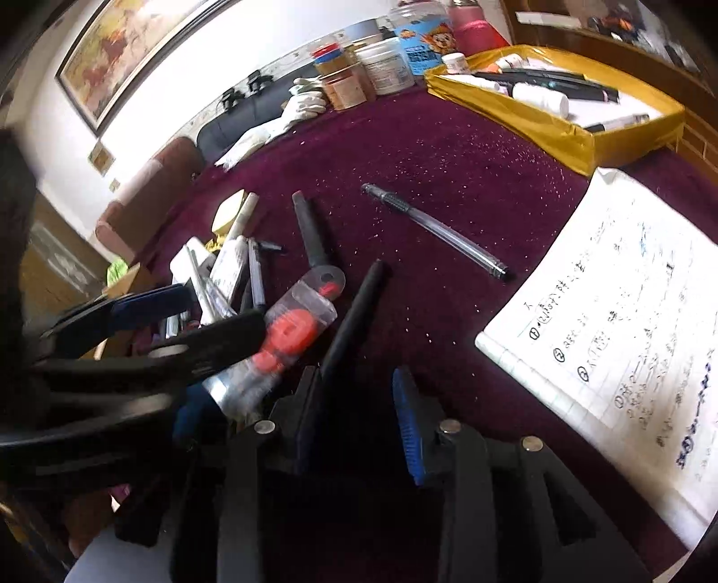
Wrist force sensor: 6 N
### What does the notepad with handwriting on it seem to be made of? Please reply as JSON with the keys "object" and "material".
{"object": "notepad", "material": "paper"}

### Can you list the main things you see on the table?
Pens, markers, a notepad, jars, a tray, gloves

### Of the point at (383, 187) and the black pen at (354, 314), which is a longer way from the camera?
the point at (383, 187)

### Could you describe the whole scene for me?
A gripper reaches over a table covered in dark purple cloth, with pens and other small items scattered on it. A sheet of handwritten notes lies on the right, and a yellow-edged tray and some jars sit farther back. Behind the table there is a white wall with a framed picture.

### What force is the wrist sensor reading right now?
The wrist force sensor is reading 6 N.

